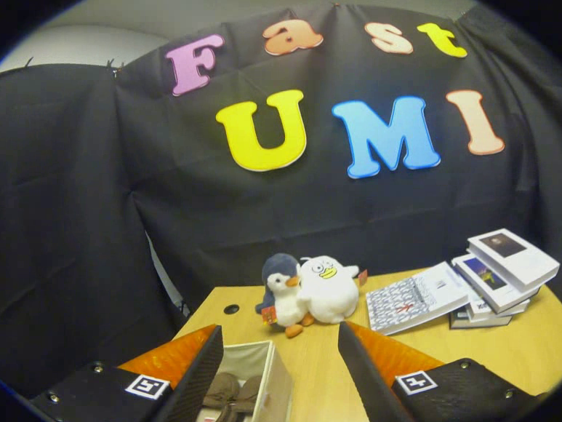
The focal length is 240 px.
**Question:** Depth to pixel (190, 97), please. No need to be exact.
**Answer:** Roughly 84 cm

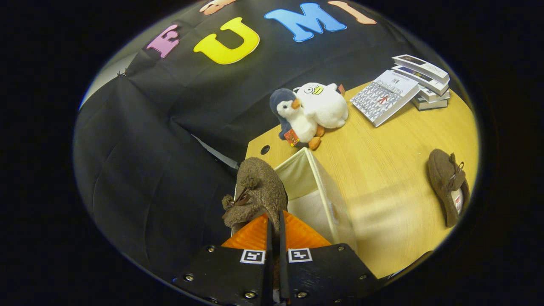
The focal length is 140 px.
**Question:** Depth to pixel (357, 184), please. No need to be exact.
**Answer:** Roughly 31 cm

